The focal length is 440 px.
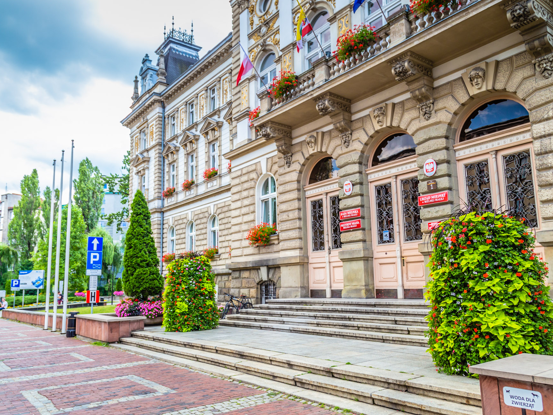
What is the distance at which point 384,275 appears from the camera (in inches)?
512

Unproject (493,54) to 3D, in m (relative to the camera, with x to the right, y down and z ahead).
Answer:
(5.26, -3.70, 10.63)

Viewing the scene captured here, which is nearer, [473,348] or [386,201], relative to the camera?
[473,348]

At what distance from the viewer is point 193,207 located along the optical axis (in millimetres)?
26747

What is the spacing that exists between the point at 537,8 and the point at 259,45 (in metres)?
12.3

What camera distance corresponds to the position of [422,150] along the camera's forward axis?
1178cm

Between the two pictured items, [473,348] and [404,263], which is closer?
[473,348]

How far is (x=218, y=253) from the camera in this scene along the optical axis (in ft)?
76.5

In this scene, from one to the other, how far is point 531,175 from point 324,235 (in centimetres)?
691

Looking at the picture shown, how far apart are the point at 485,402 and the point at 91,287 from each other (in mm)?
18553

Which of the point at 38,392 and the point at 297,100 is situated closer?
the point at 38,392

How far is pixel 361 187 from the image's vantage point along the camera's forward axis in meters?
13.6

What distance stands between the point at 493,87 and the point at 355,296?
6.80m

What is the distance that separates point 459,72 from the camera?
1132 cm

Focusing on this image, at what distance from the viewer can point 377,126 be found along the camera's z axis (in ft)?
43.6

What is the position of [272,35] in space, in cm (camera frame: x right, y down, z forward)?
(-18, -718, 1852)

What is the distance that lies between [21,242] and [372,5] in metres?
52.6

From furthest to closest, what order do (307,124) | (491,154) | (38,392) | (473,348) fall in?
(307,124)
(491,154)
(38,392)
(473,348)

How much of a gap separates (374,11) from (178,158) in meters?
18.5

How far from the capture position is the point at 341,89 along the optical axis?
13.5m

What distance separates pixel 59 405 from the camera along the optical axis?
6490 mm

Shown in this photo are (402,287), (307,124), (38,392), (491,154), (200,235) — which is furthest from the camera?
(200,235)

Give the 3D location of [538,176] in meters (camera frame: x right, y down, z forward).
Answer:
(5.67, -0.67, 9.48)
